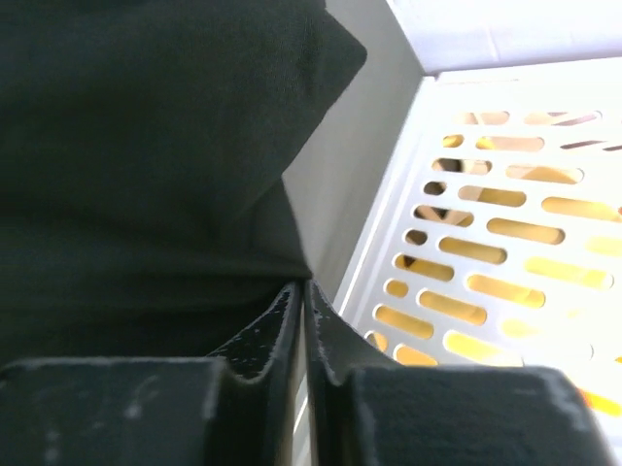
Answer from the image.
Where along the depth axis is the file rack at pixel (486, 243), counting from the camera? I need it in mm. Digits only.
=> 153
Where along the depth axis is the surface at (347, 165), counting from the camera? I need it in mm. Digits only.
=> 163
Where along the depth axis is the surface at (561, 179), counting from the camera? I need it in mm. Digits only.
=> 148
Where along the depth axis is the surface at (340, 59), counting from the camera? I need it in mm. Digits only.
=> 146
